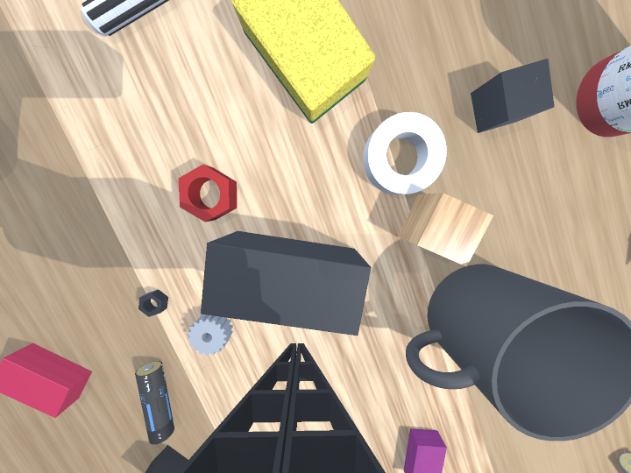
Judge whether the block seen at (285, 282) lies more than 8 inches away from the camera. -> No
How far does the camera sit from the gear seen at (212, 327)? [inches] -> 8.1 inches
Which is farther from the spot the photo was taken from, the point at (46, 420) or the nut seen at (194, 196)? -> The point at (46, 420)
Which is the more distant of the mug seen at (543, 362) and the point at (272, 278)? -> The mug seen at (543, 362)
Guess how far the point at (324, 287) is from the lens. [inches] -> 6.1 inches
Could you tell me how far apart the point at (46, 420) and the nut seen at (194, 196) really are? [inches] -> 11.0 inches
